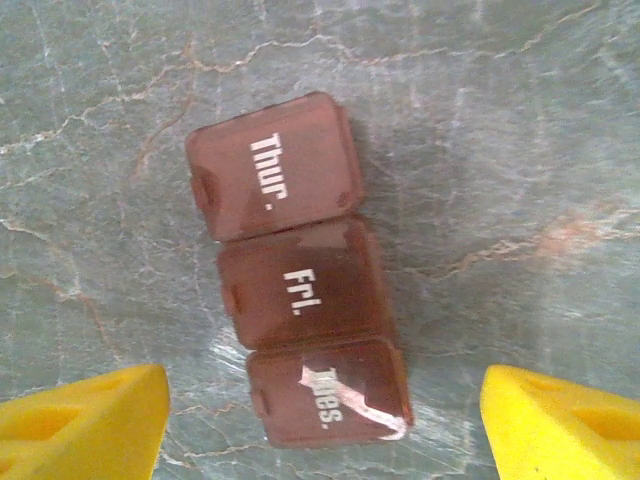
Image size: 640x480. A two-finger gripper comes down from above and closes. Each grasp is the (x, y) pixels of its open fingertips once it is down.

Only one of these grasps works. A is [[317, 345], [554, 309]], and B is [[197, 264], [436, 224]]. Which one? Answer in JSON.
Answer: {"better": "B", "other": "finger_hits_object"}

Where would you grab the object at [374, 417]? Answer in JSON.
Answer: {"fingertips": [[214, 291], [428, 250]]}

